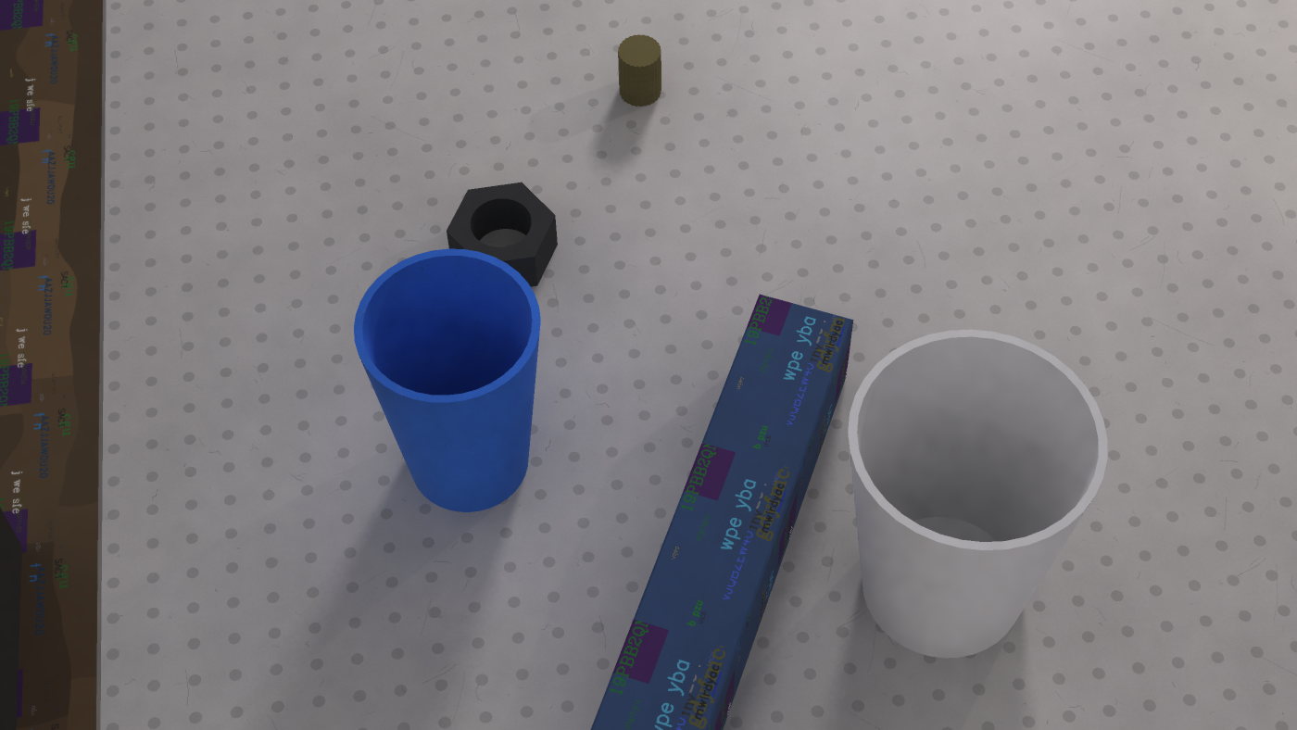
The z-distance from the camera to the nut at pixel (x=507, y=214) is 85 cm.
The z-distance from the camera to the spot at pixel (x=1028, y=436) is 72 cm.
The z-distance from the camera to the cap at pixel (x=639, y=70) is 87 cm.
The z-distance from the camera to the spot at pixel (x=407, y=285) is 74 cm.
